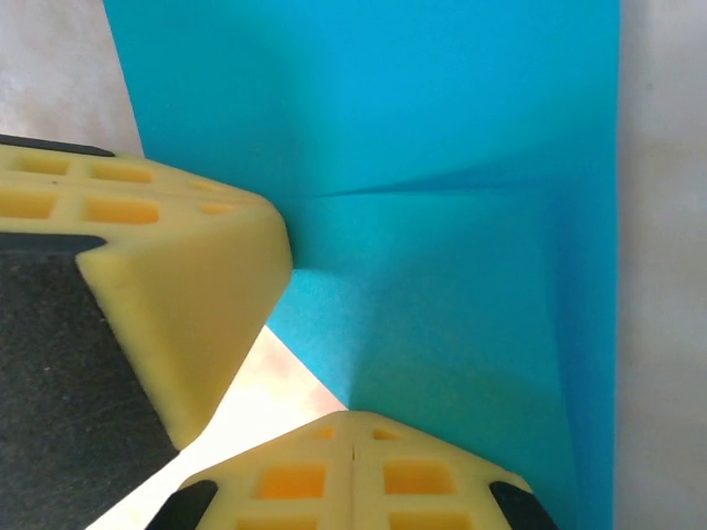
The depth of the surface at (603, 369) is 0.061m.
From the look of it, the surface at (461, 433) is 0.075m from the camera.
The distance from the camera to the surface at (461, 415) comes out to 0.074m.
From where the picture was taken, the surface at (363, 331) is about 0.081m away.
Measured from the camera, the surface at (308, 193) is 0.080m away.
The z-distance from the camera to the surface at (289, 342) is 0.096m.
